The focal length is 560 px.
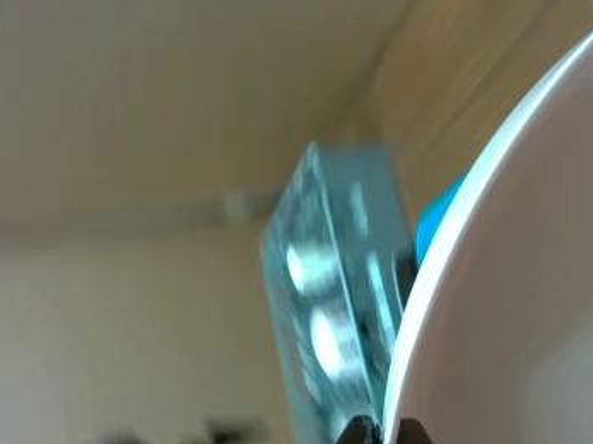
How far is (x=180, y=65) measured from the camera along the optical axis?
0.69m

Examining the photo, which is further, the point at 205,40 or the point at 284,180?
the point at 284,180

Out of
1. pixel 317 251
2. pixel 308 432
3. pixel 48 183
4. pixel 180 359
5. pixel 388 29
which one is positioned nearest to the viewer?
pixel 388 29

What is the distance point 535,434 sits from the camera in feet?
0.39

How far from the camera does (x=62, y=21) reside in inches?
23.19

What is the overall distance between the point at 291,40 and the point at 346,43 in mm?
73

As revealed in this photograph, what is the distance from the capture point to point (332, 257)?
2.510ft

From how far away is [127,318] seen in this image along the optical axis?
111.8cm

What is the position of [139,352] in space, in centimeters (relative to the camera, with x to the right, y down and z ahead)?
(-29.3, 25.1, 110.5)

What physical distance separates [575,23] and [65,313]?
3.252 feet

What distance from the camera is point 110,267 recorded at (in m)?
1.14

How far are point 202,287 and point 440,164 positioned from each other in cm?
66.7

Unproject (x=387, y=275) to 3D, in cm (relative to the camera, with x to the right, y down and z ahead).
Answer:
(11.8, 6.9, 70.4)

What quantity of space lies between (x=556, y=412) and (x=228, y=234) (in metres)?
1.11

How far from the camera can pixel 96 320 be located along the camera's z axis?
110.4 centimetres

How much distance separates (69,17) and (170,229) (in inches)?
25.10

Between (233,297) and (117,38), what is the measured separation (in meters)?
0.66

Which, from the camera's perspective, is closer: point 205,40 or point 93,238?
point 205,40

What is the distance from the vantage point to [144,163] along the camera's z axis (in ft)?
3.04

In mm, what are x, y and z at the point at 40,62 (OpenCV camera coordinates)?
(-267, -169, 642)

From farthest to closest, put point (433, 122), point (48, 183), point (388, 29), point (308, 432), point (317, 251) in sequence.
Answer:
point (308, 432) > point (48, 183) > point (317, 251) > point (388, 29) > point (433, 122)

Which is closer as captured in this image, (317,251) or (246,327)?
(317,251)

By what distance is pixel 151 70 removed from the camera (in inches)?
27.37
